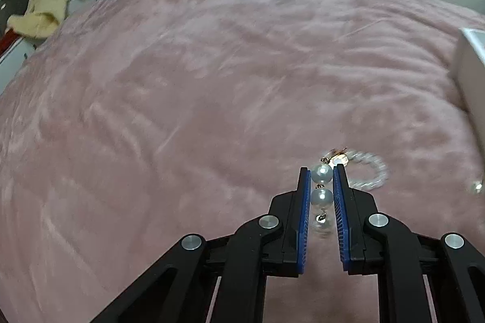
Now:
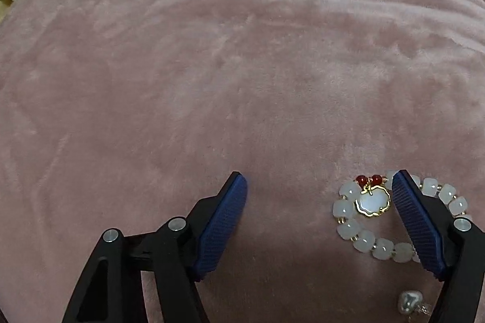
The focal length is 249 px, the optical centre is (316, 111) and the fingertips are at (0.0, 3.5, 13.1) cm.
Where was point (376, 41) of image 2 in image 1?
[349, 90]
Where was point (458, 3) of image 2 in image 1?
[411, 63]
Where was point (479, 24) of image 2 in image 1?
[422, 76]
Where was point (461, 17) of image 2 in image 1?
[409, 73]
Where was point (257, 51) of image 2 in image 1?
[288, 94]
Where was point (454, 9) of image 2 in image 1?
[407, 68]
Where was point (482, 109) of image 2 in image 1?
[402, 124]
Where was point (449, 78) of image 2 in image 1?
[385, 108]
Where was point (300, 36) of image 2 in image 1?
[309, 87]
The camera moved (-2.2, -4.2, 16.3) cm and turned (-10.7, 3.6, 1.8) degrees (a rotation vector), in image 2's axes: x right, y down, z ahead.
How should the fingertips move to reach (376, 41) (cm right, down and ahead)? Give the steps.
In image 1: (349, 90)
Lens distortion: too large to triangulate
Depth by eye ≈ 16.9 cm
Right of the camera ≈ 4.2 cm
Down from the camera ≈ -5.0 cm
From the fingertips = (right, down, depth) - fingertips = (4.2, -5.0, 16.9) - (0.0, 3.5, 13.1) = (4.2, -8.5, 3.8) cm
Between the fingers? no
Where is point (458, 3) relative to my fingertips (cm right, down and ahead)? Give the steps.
In image 1: (411, 63)
Lens distortion: too large to triangulate
Depth by eye ≈ 21.8 cm
Right of the camera ≈ 15.3 cm
Down from the camera ≈ -11.7 cm
From the fingertips = (right, down, depth) - fingertips = (15.3, -11.7, 21.8) - (0.0, 3.5, 13.1) = (15.3, -15.2, 8.7) cm
Between the fingers? no
